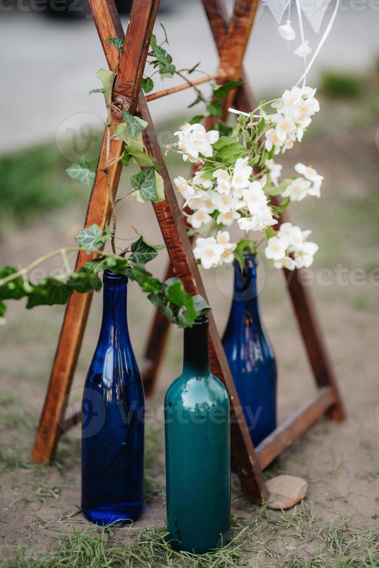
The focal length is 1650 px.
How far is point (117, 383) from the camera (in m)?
1.983
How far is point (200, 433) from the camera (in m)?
1.920
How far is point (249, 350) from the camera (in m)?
2.113
